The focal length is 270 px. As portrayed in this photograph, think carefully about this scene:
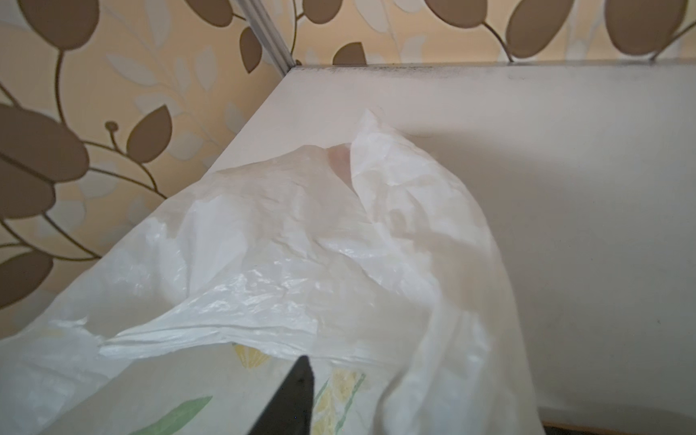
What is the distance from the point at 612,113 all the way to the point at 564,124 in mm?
47

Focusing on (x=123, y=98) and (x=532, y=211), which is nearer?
(x=532, y=211)

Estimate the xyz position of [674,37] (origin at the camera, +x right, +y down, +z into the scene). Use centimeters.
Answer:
(37.5, -19.3, 29.3)

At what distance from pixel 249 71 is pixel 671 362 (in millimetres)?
734

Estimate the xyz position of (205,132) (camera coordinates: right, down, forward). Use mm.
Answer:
(-292, -164, 575)

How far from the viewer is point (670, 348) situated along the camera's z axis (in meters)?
0.182

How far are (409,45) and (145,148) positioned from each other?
490 mm

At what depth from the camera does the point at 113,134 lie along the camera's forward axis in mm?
467

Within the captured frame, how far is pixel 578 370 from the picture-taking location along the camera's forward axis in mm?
196

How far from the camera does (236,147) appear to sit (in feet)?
1.860

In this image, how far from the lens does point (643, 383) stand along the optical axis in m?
0.179

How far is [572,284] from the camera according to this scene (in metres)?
0.225

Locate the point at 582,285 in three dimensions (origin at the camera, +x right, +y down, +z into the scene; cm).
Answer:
(20.0, 5.4, 22.2)

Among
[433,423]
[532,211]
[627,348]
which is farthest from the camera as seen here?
[532,211]

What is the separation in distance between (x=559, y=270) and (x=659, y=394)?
0.094 m

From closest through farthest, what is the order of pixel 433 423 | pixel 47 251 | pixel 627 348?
pixel 433 423 < pixel 627 348 < pixel 47 251

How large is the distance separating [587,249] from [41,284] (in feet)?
2.375

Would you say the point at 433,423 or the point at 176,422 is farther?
the point at 176,422

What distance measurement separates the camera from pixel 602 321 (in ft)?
0.671

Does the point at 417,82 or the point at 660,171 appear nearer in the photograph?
the point at 660,171

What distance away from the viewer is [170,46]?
1.633 ft

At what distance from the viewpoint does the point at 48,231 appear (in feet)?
1.423

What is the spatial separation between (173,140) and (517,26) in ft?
1.959
